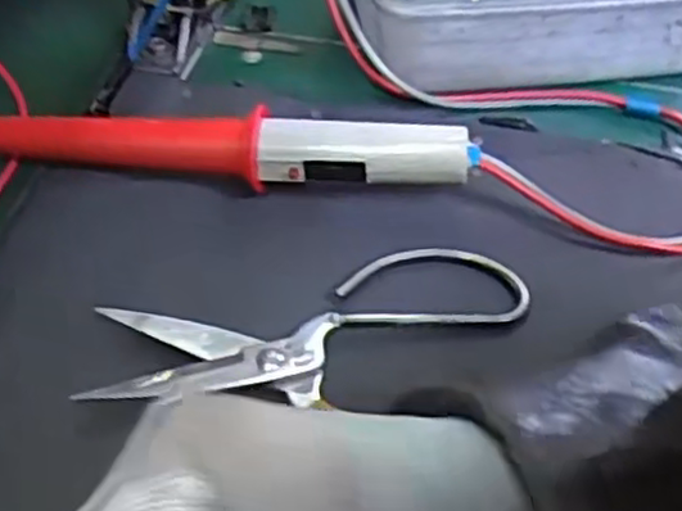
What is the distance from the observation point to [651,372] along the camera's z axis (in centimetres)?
27.0

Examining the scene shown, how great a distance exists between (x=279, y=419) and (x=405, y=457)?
32 millimetres

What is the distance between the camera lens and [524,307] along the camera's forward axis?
42.1 centimetres

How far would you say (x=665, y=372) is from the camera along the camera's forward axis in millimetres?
272

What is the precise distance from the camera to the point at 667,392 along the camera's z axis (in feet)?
0.866

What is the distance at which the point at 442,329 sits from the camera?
416 mm

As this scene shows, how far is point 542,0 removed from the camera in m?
0.490

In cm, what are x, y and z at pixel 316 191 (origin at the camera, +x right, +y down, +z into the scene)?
(-1.2, -3.2, 46.2)

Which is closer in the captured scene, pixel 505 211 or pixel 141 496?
pixel 141 496

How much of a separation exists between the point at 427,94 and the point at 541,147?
7.4 centimetres

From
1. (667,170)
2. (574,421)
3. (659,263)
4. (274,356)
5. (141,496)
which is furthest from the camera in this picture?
(667,170)

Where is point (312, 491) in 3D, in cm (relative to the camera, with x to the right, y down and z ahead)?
(-0.6, 5.3, 20.3)

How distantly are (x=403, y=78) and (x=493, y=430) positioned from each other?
1.047 ft

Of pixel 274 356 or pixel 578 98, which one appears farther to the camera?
pixel 578 98

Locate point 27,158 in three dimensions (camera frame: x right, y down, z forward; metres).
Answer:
(-0.164, -0.051, 0.474)

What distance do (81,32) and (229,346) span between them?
0.283 m

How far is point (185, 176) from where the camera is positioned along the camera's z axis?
0.472 meters

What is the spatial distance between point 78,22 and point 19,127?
0.465 feet

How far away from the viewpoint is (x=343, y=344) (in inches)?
16.17

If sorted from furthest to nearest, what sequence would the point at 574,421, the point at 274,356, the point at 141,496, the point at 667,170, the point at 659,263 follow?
1. the point at 667,170
2. the point at 659,263
3. the point at 274,356
4. the point at 574,421
5. the point at 141,496

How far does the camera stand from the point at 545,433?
24.2 centimetres

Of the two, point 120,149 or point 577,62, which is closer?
point 120,149

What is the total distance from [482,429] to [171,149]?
27.5 cm
